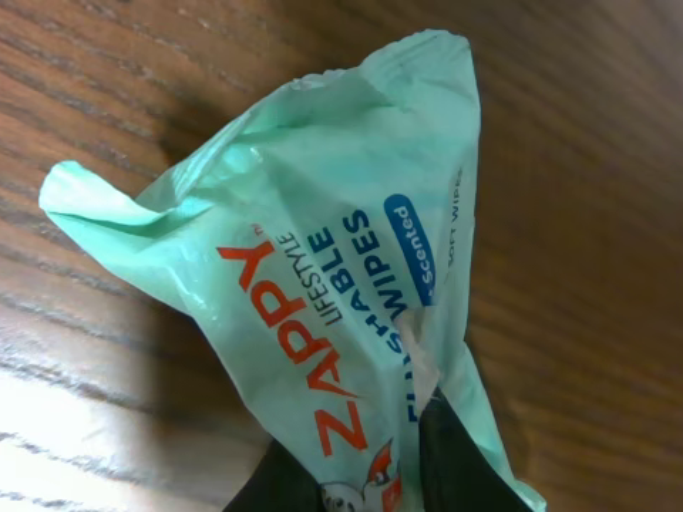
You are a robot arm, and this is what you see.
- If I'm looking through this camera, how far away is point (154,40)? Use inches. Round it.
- 4 in
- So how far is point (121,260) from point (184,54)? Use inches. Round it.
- 2 in
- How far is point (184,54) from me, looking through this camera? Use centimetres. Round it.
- 9 cm
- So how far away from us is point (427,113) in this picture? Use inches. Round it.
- 3 in
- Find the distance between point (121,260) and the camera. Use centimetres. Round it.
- 7 cm
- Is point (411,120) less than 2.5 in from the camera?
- no
